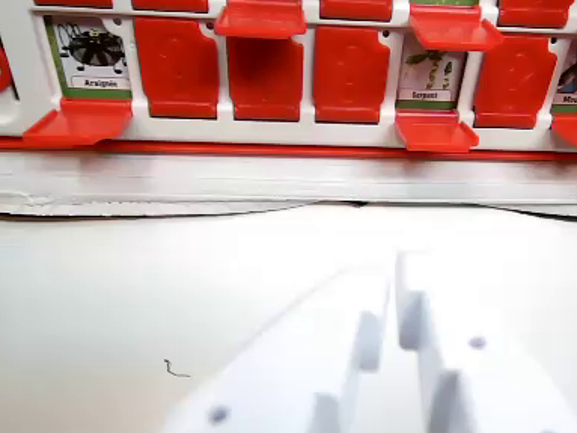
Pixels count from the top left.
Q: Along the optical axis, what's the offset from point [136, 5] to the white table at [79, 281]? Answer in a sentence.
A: That's about 1.7 in.
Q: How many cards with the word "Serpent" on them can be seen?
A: There is one card labelled "Serpent".
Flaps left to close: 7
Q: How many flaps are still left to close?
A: 7 flaps
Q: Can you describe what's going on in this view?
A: A white game board with red flaps runs along the top of the view, with some flaps open to show picture cards and others closed. Below it is a white surface with a small dark scribble-like mark. A blurry white gripper reaches in from the bottom.
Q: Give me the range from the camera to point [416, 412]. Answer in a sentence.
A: It's roughly 8.5 in from the lens.
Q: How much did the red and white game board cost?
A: Can't tell from the photo.
